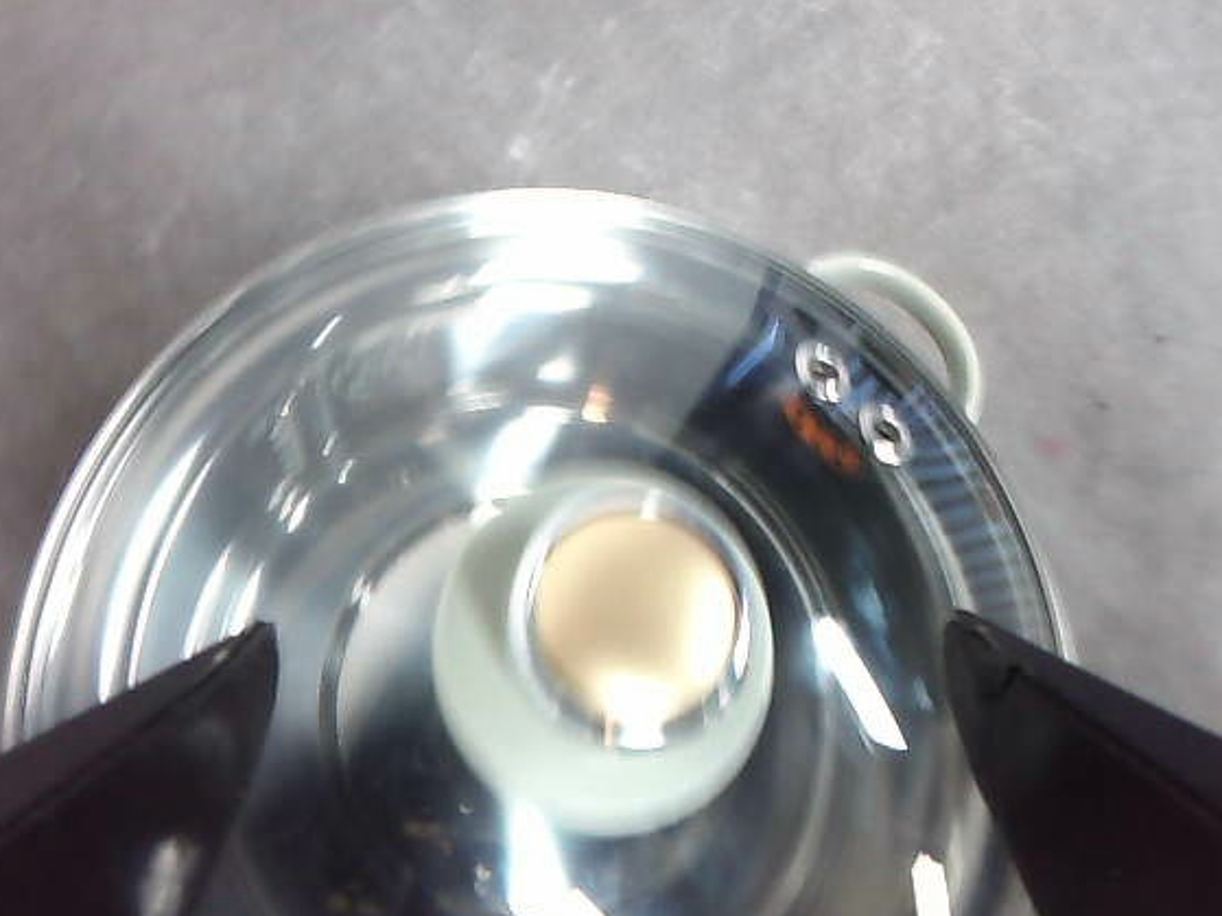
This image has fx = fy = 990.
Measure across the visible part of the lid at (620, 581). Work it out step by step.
Physical size: about 24.7 cm
Endpoints: (32, 578), (1042, 584)
Size in pixels = sqrt((1042 - 32)^2 + (584 - 578)^2) = 1010 px
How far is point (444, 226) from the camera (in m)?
0.260
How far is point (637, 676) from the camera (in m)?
0.179
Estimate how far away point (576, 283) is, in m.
0.277
